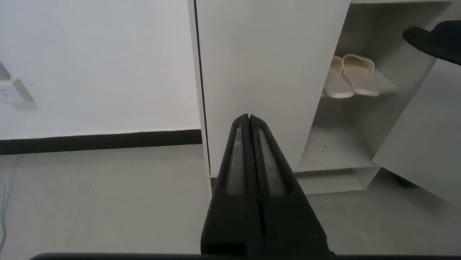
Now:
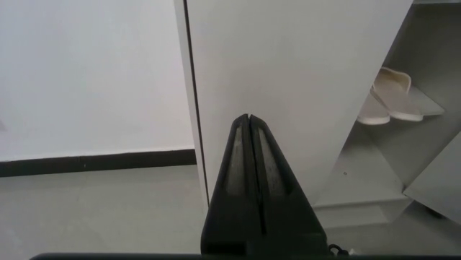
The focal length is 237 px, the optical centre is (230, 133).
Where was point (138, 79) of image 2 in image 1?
[152, 66]
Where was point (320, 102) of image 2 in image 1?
[294, 75]
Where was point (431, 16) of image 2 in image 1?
[389, 15]
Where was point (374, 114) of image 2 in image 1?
[341, 90]
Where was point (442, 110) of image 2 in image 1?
[397, 89]
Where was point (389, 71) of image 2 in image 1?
[356, 57]
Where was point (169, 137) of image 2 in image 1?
[176, 118]
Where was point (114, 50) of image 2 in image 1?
[133, 41]
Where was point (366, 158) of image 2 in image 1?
[344, 134]
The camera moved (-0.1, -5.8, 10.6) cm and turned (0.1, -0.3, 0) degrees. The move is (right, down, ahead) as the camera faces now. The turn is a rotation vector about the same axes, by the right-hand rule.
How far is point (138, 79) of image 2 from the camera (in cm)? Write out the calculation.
Match in image 1: (152, 66)
Lens distortion: small
With the camera's turn undone = (152, 66) rotated by (-0.1, 0.3, 0) degrees = (153, 67)
Shift in x = 153 - 138 = 15 px
Pixels from centre = 153 - 230 = -77 px
Depth = (focal length * move right - pixels from centre * move ahead) / shift = (237 * (-0.1) - (-77) * 10.6) / 15 = (-23.7 - (-816.2)) / 15 = 792.5 / 15 = 52.8 cm
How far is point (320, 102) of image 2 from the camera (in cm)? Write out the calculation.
Match in image 1: (294, 75)
Lens distortion: small
With the camera's turn undone = (294, 75) rotated by (-0.1, 0.3, 0) degrees = (295, 75)
Shift in y = 75 - 102 = -27 px
Pixels from centre = 75 - 133 = -58 px
Depth = (focal length * move down - pixels from centre * move ahead) / shift = (237 * (-5.8) - (-58) * 10.6) / (-27) = (-1374.6 - (-614.8)) / (-27) = -759.8 / (-27) = 28.1 cm
